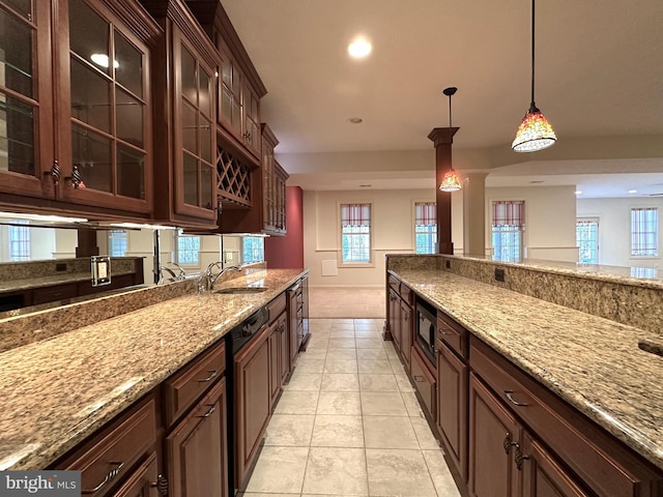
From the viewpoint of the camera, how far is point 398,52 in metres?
2.24

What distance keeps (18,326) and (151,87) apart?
3.53 feet

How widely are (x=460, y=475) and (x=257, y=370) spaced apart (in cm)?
111

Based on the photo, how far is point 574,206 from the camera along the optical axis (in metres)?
7.46

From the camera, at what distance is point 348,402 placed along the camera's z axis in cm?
227

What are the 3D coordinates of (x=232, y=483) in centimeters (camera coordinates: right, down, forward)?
(-44, 104, 131)

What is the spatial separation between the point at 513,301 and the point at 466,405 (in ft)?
2.21

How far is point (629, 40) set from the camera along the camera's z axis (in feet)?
7.08

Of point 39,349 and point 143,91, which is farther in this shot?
point 143,91

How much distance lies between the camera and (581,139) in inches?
166

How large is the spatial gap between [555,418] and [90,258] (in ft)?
5.89

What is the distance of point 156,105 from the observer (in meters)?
1.34

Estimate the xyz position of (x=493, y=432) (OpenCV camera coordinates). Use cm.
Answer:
(58, 66, 105)

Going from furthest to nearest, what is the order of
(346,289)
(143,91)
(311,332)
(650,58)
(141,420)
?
1. (346,289)
2. (311,332)
3. (650,58)
4. (143,91)
5. (141,420)

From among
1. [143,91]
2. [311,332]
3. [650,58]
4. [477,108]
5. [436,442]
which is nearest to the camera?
[143,91]

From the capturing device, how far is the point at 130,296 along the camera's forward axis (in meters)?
1.50

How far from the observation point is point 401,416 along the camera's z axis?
81.9 inches

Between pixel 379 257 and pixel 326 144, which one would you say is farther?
pixel 379 257

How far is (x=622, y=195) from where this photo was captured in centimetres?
831

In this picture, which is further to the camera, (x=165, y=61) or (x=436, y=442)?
(x=436, y=442)

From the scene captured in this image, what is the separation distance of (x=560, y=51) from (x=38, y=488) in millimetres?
3441

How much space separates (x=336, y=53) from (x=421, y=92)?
40.4 inches

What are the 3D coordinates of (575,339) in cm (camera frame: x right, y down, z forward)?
(84, 31, 101)
